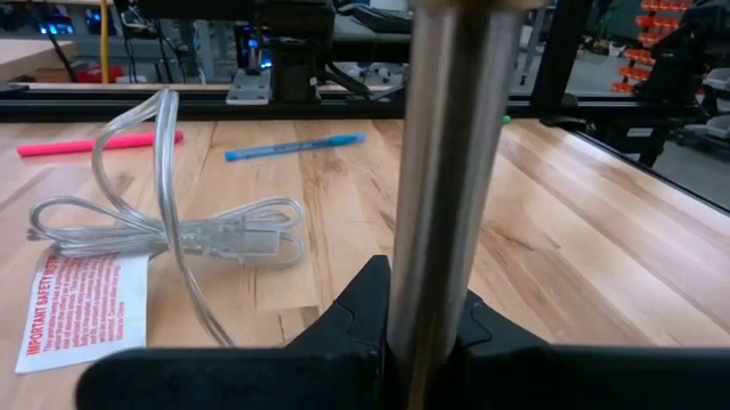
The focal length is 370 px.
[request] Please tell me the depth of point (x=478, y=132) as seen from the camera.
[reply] 1.8 inches
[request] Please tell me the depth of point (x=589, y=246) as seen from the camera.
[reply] 10.4 inches
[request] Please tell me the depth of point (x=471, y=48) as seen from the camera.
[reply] 1.6 inches
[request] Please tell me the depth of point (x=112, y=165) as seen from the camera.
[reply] 12.0 inches
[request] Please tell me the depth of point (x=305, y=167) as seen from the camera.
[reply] 13.0 inches
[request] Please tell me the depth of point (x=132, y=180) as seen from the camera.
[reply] 11.4 inches
